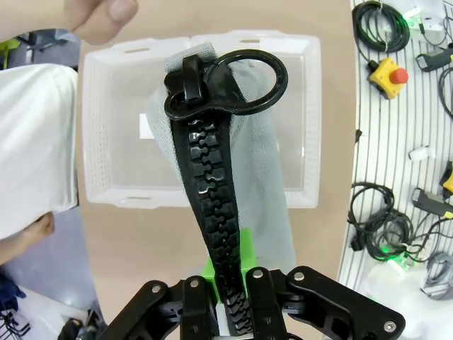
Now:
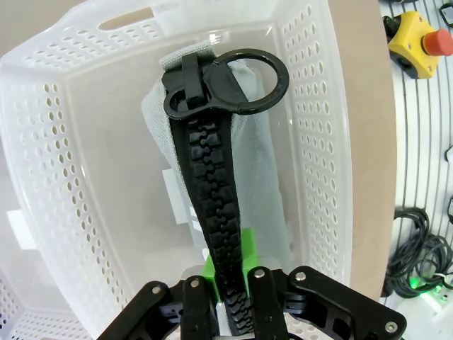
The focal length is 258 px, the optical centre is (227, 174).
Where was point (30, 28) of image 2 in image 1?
[187, 26]
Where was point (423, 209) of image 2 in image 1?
[391, 190]
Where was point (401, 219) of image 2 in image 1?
[373, 190]
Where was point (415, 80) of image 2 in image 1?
[389, 101]
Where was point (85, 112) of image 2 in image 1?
hidden
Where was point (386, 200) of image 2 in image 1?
[348, 147]
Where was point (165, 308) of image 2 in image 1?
on the gripper
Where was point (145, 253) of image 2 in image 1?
hidden
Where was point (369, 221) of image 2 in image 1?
[338, 155]
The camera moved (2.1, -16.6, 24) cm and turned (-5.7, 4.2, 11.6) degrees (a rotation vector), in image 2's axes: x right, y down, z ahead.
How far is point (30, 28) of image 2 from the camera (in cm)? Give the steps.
Same point in image 1: (187, 26)
Lens distortion: too large to triangulate
Depth by eye ≈ 16.7 cm
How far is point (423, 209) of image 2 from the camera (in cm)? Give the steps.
Same point in image 1: (391, 190)
Lens distortion: too large to triangulate
Depth by eye ≈ 37.6 cm
